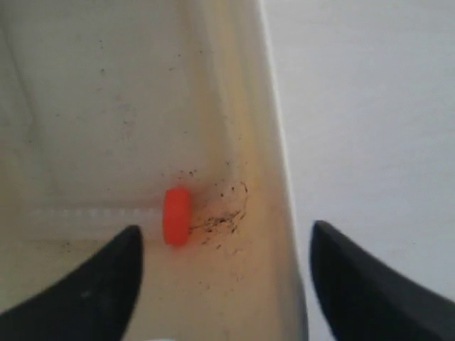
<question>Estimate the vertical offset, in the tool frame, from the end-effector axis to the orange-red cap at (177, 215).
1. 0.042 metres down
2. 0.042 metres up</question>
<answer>1</answer>
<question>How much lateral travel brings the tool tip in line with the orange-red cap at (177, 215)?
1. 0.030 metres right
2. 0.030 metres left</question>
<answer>2</answer>
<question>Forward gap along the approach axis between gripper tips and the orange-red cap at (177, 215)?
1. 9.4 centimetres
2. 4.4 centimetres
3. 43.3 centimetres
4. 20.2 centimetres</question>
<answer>1</answer>
